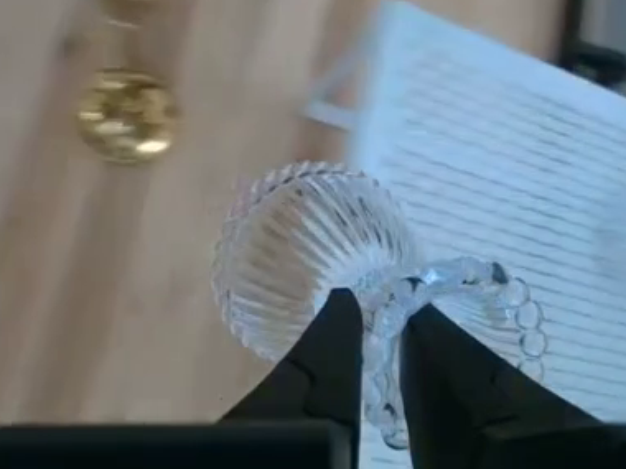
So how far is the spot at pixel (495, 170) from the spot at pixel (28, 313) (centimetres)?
28.7 centimetres
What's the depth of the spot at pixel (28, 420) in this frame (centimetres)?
33.2 centimetres
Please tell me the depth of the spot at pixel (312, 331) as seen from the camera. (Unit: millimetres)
84 millimetres
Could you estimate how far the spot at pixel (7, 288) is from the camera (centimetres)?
33.2 centimetres
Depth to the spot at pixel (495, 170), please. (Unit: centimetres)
27.0 centimetres
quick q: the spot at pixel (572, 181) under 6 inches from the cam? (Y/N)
N
